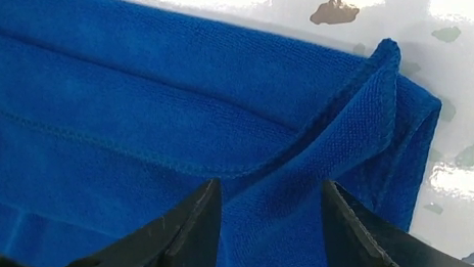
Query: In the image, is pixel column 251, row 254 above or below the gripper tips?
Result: below
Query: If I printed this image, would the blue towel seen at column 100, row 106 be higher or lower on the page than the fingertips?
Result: higher
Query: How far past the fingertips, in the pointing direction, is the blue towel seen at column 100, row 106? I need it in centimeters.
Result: about 6.4 centimeters
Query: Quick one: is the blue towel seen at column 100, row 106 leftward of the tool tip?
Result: yep
